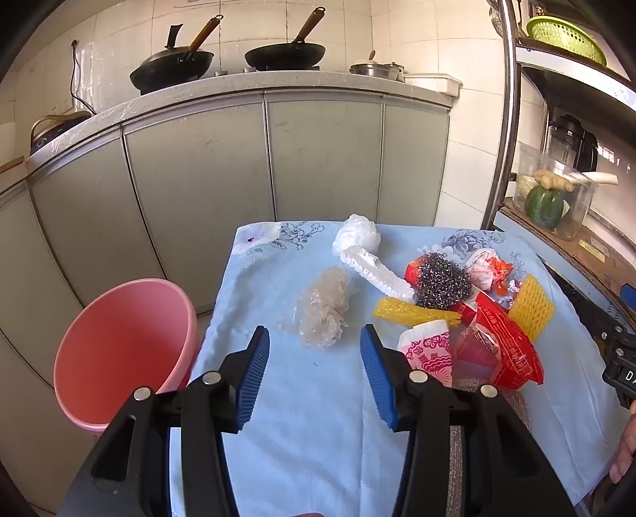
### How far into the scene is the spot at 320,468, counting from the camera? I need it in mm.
Approximately 132mm

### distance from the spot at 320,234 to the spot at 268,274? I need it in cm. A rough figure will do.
Approximately 11cm

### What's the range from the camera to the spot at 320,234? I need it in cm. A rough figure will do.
Approximately 37cm

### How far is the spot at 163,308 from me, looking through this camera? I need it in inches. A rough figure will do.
Approximately 11in

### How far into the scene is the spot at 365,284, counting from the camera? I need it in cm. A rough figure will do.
Approximately 29cm

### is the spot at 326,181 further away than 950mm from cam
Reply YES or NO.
NO

